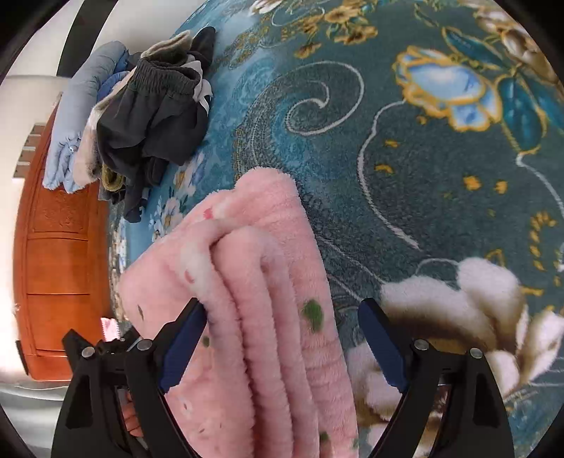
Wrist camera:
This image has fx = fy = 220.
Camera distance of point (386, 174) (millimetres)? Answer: About 115 millimetres from the camera.
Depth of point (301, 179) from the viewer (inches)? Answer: Roughly 6.1 inches.
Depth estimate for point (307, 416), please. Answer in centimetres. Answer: Maybe 8.9 centimetres.
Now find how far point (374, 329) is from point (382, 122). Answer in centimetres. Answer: That's roughly 12.5 centimetres.
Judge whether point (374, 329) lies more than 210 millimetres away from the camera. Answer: no
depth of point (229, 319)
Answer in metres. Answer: It's about 0.092 metres away.
